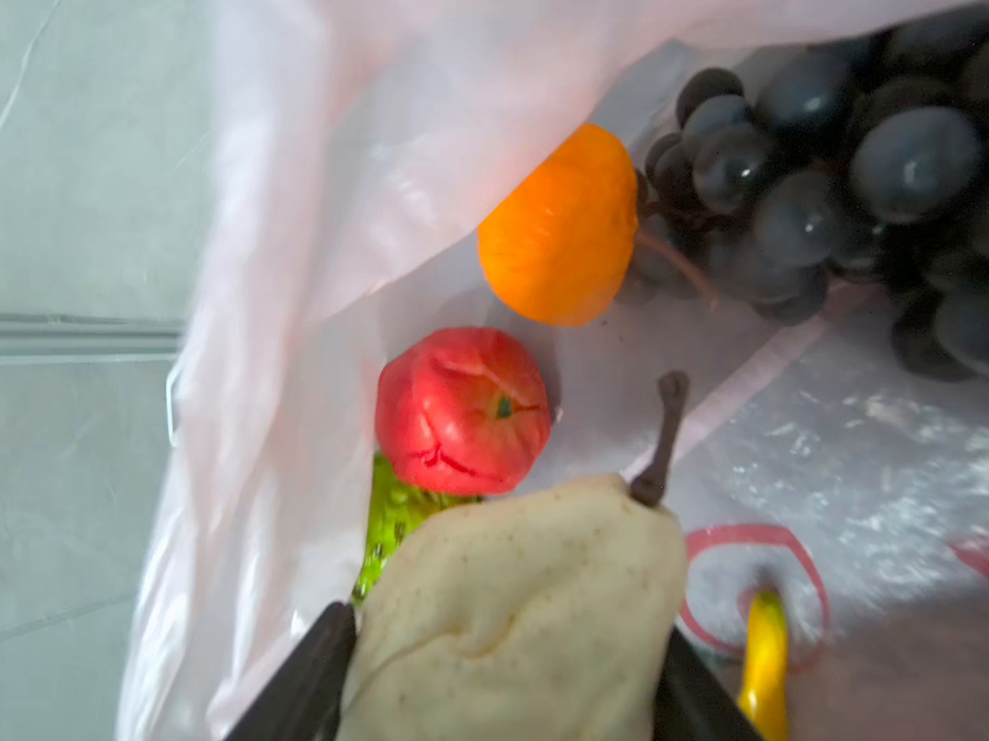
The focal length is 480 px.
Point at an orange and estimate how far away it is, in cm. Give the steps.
Pixel: (558, 233)
Endpoints: (506, 303), (634, 175)
Apparent size = √((634 - 506)² + (303 - 175)²) = 181 px
Real size ≈ 4.6 cm
Distance = focal length · real size / apparent size = 480 · 4.6 / 181 = 12.2 cm
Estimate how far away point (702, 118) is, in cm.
12.4
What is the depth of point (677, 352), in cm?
17.4
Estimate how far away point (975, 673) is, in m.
0.123
